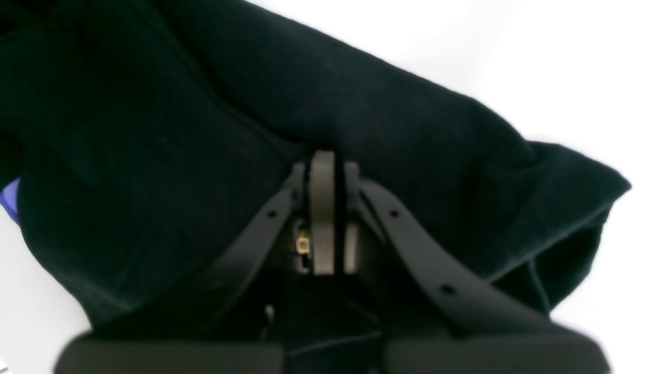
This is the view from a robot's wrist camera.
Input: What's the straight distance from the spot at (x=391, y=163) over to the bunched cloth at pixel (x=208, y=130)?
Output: 8.8 cm
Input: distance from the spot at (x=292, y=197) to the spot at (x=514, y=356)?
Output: 7.2 cm
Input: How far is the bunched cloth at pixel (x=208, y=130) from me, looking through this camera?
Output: 13.6 cm
